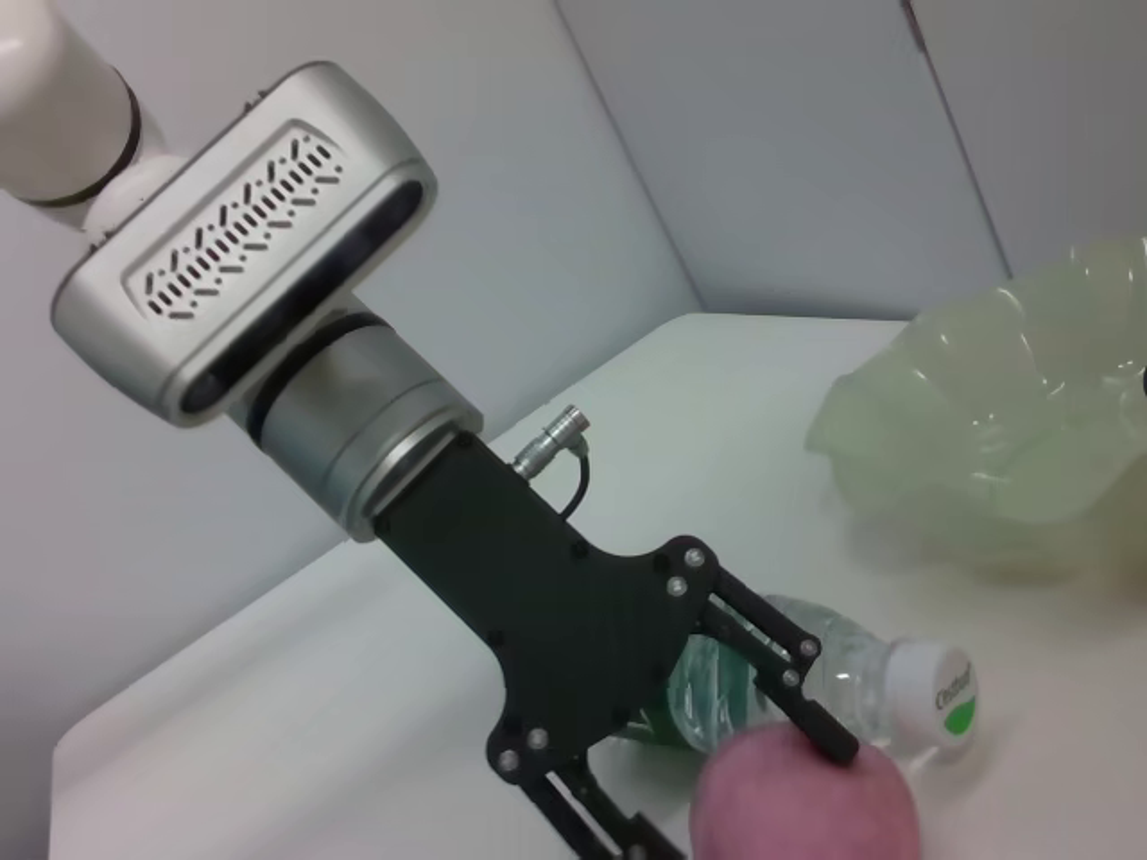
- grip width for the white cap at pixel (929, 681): 29 millimeters
